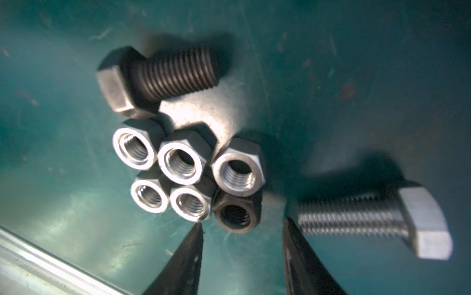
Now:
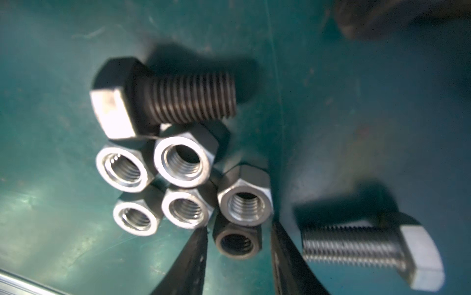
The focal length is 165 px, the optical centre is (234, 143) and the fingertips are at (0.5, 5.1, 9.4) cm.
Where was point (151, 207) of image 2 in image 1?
[163, 187]
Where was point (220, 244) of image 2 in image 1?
[220, 217]
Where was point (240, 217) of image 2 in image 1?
[234, 188]
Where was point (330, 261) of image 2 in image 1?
[327, 233]
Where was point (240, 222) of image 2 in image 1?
[235, 192]
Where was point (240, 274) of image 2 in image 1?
[249, 258]
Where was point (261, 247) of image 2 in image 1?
[259, 221]
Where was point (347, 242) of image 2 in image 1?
[344, 212]
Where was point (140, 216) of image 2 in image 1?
[153, 194]
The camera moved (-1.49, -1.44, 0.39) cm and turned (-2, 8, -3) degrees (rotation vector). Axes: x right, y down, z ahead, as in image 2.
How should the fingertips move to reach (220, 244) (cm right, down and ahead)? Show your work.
Match in image 1: (220, 217)
Lens distortion: small
Corrected for the turn = (220, 217) rotated by (2, -8, 3) degrees = (193, 210)
Parallax in y = 210 − 244 = -34 px
Pixels from centre = 210 − 143 = 67 px
Depth = (focal length × move down − pixels from centre × move ahead) / parallax = (165 × (-1.44) − 67 × 0.39) / (-34) = (-237.6 − 26.13) / (-34) = -263.73 / (-34) = 7.8 cm
Right of the camera ≈ -0.6 cm
Down from the camera ≈ 4.4 cm
Offset = (right, down, depth) − fingertips = (-0.6, 4.4, 7.8) − (0.5, 5.1, 9.4) = (-1.1, -0.7, -1.6) cm
Between the fingers? maybe
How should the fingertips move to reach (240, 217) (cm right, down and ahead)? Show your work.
Match in image 1: (234, 188)
Lens distortion: small
Corrected for the turn = (234, 188) rotated by (2, -8, 3) degrees = (209, 182)
Parallax in y = 182 − 217 = -35 px
Pixels from centre = 182 − 143 = 39 px
Depth = (focal length × move down − pixels from centre × move ahead) / parallax = (165 × (-1.44) − 39 × 0.39) / (-35) = (-237.6 − 15.21) / (-35) = -252.81 / (-35) = 7.2 cm
Right of the camera ≈ 0.3 cm
Down from the camera ≈ 3.0 cm
Offset = (right, down, depth) − fingertips = (0.3, 3.0, 7.2) − (0.5, 5.1, 9.4) = (-0.2, -2.1, -2.2) cm
Between the fingers? no
